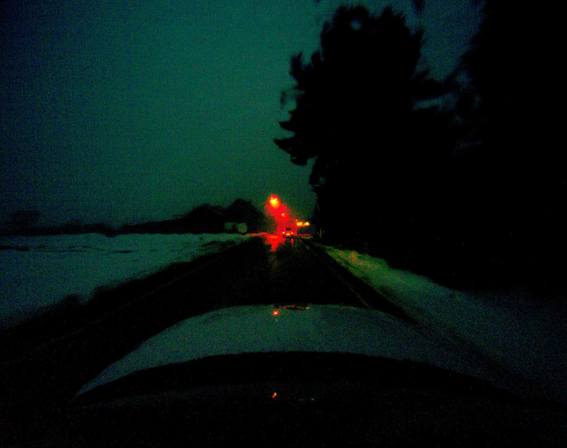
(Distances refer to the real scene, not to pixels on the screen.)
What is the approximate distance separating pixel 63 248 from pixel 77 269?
13452 millimetres

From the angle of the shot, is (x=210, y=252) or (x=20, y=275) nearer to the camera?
(x=20, y=275)

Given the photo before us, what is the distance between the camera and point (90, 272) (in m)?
7.37

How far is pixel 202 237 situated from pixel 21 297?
665cm

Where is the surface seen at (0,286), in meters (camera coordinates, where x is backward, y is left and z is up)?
(-5.65, 7.65, -1.67)

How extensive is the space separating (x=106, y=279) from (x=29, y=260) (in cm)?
825

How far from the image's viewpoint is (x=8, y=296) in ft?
16.8

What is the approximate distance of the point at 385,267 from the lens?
645cm

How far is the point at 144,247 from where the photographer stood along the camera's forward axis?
16055 millimetres

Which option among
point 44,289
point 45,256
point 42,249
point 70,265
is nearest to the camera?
point 44,289

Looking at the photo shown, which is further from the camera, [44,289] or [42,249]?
[42,249]

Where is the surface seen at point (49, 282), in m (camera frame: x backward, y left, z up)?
(-6.22, 6.97, -1.73)

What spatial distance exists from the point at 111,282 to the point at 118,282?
23 centimetres

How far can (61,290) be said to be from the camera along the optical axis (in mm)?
5451

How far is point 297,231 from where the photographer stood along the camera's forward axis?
3216cm

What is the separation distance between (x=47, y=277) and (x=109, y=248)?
10.7m

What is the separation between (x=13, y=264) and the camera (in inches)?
387

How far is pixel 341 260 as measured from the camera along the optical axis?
8520 mm

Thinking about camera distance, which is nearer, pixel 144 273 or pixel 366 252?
pixel 144 273

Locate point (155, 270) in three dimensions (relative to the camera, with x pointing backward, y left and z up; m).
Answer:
(-6.67, 4.16, -1.48)

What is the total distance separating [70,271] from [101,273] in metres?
1.33

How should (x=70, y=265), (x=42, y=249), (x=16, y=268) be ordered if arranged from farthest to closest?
(x=42, y=249) > (x=16, y=268) > (x=70, y=265)

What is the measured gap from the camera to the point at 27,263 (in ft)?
33.3
